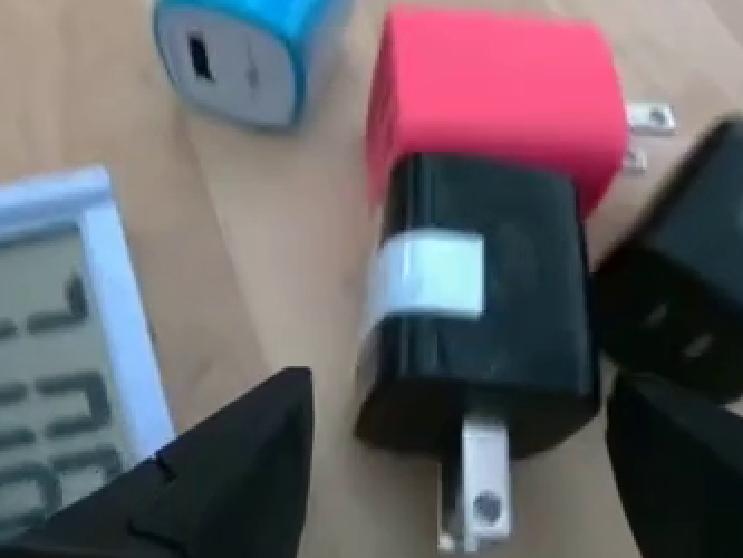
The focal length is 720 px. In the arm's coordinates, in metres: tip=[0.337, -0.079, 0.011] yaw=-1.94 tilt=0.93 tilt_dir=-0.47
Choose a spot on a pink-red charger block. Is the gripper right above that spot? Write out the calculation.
Pink-red charger block: pixel (494, 101)
Going straight down, the gripper lands at: (458, 392)
Offset right in the image ≈ 0.004 m
Offset up in the image ≈ 0.042 m
Image right, in the arm's axes = (cos(yaw), sin(yaw)) = (cos(-1.94), sin(-1.94)) = (-0.361, -0.933)
Image up, in the arm's axes = (-sin(yaw), cos(yaw)) = (0.933, -0.361)
Move = offset right * image right + offset up * image up = 0.004 * (-0.361, -0.933) + 0.042 * (0.933, -0.361) = (0.038, -0.019) m
Target = tip + move = (0.337, -0.079) + (0.038, -0.019) = (0.375, -0.098) m
Length of the move = sqrt(0.038^2 + (-0.019)^2) = 0.042 m
Lined up (within 0.02 m)? 0.042 >= 0.02, so no
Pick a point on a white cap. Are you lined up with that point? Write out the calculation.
White cap: pixel (248, 36)
Going straight down, the gripper lands at: (458, 392)
Offset right in the image ≈ -0.038 m
Offset up in the image ≈ 0.058 m
Image right, in the arm's axes = (cos(yaw), sin(yaw)) = (cos(-1.94), sin(-1.94)) = (-0.361, -0.933)
Image up, in the arm's axes = (-sin(yaw), cos(yaw)) = (0.933, -0.361)
Move = offset right * image right + offset up * image up = -0.038 * (-0.361, -0.933) + 0.058 * (0.933, -0.361) = (0.068, 0.015) m
Target = tip + move = (0.337, -0.079) + (0.068, 0.015) = (0.405, -0.064) m
Length of the move = sqrt(0.068^2 + 0.015^2) = 0.070 m
Lined up (within 0.02 m)? 0.070 >= 0.02, so no
